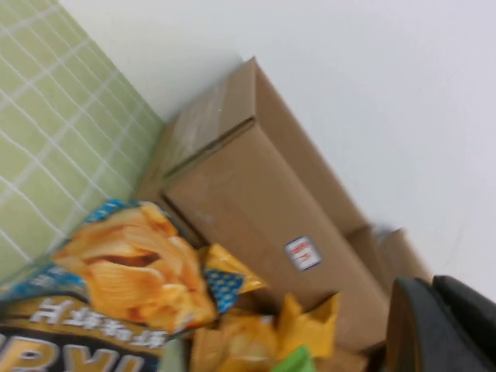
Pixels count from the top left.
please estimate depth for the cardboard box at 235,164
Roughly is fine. 415 mm
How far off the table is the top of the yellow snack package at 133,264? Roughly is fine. 63 mm
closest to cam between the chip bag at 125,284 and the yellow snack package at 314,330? the chip bag
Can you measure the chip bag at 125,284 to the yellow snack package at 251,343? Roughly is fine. 182 mm
